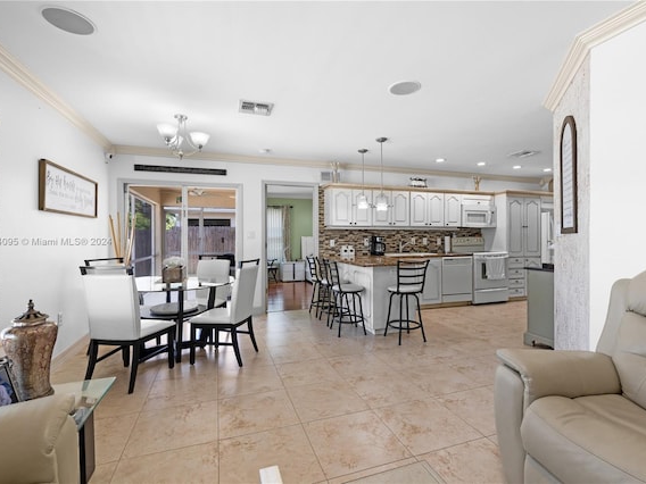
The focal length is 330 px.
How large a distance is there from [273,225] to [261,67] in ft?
22.6

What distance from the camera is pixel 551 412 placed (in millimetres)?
1328

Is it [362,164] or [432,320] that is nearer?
[432,320]

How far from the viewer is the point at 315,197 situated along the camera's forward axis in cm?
575

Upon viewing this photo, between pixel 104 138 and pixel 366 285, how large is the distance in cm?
396

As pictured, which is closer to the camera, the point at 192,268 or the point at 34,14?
the point at 34,14

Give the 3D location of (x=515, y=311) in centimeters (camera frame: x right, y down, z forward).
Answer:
(312, 113, 530)

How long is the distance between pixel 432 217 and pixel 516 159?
1.68 metres

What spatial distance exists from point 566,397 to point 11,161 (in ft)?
12.8

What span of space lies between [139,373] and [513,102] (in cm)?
441

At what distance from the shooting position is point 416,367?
3068 millimetres

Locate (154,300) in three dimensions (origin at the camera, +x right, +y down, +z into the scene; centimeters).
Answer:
(-285, 99, 566)

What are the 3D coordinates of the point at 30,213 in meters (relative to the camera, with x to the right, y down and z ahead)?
(-2.46, -0.24, 2.84)

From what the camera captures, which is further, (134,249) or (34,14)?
(134,249)

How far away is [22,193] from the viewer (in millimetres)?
2735

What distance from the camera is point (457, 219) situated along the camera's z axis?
253 inches

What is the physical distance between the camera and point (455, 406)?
236 centimetres

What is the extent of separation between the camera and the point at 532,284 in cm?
371

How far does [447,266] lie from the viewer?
5.66 meters

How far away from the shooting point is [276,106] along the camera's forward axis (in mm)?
3386

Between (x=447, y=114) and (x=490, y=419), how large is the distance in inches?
116

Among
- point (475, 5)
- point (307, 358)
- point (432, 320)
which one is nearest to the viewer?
point (475, 5)

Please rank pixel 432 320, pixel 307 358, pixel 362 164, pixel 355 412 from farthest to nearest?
pixel 362 164 → pixel 432 320 → pixel 307 358 → pixel 355 412
